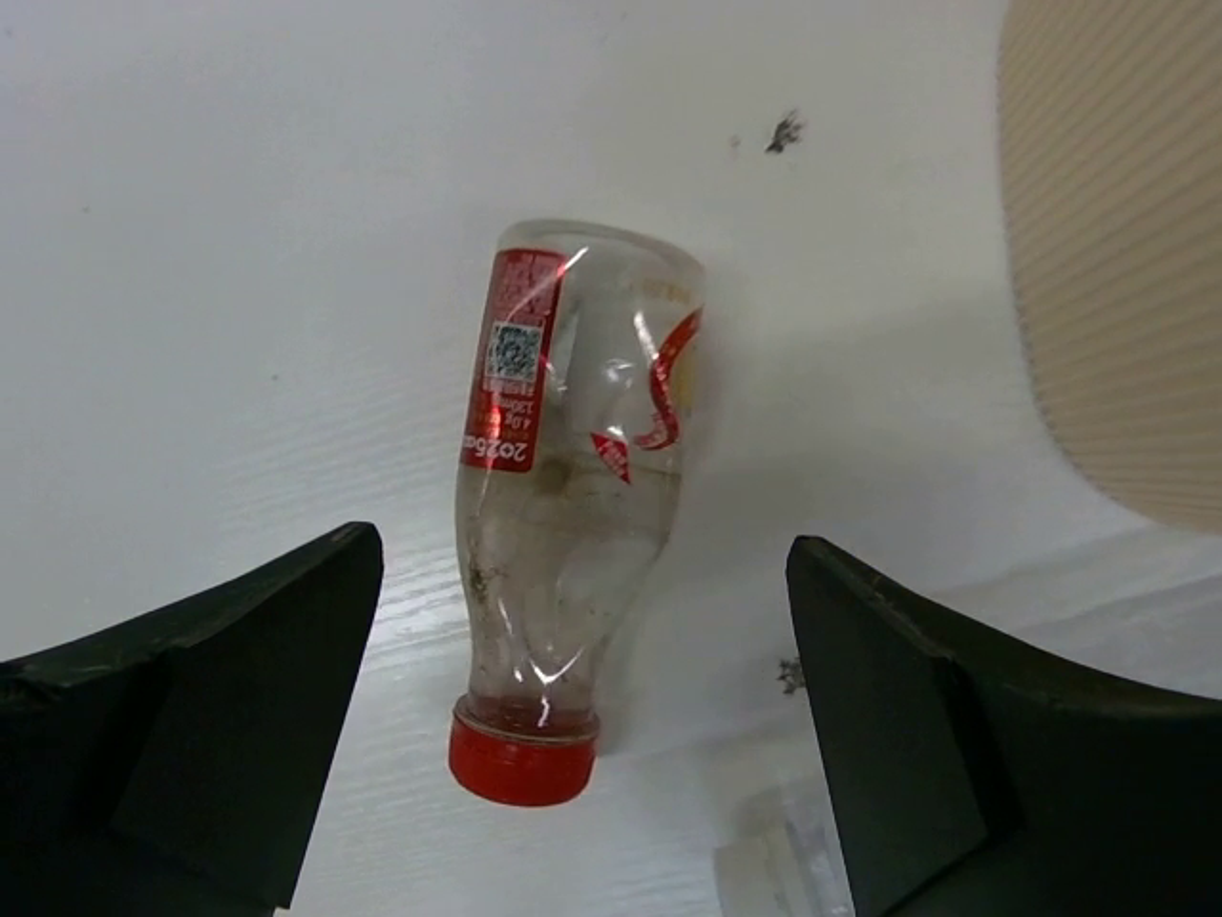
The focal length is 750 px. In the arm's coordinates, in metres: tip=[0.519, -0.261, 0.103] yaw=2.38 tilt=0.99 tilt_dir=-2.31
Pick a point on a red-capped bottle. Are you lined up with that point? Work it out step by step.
Red-capped bottle: at (583, 440)
Going straight down, the gripper lands at: (592, 549)
Offset right in the picture ≈ -0.002 m
Offset up in the picture ≈ 0.027 m
Picture right, in the arm's axes = (cos(yaw), sin(yaw)) = (cos(2.38), sin(2.38)) = (-0.724, 0.690)
Picture up, in the arm's axes = (-sin(yaw), cos(yaw)) = (-0.690, -0.724)
Move = offset right * picture right + offset up * picture up = -0.002 * (-0.724, 0.690) + 0.027 * (-0.690, -0.724) = (-0.017, -0.021) m
Target = tip + move = (0.519, -0.261) + (-0.017, -0.021) = (0.502, -0.282) m
Length of the move = sqrt((-0.017)^2 + (-0.021)^2) = 0.027 m
Lined up (within 0.02 m)? 0.027 >= 0.02, so no
